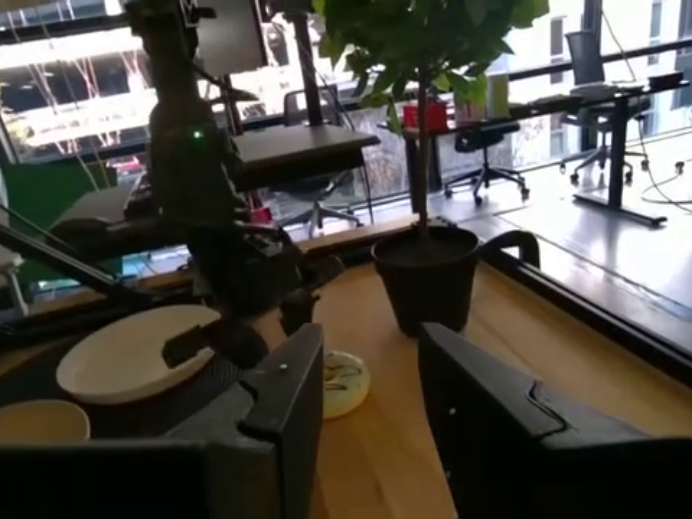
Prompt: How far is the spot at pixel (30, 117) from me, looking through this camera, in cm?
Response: about 291.2 cm

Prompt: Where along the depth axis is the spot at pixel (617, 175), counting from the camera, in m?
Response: about 3.213 m

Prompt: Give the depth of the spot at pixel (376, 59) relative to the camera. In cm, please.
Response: about 42.7 cm

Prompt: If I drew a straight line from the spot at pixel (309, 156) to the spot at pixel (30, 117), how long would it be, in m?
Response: about 2.775 m

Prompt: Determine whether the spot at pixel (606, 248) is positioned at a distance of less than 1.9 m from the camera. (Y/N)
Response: N

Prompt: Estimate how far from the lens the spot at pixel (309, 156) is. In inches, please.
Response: about 40.8 in

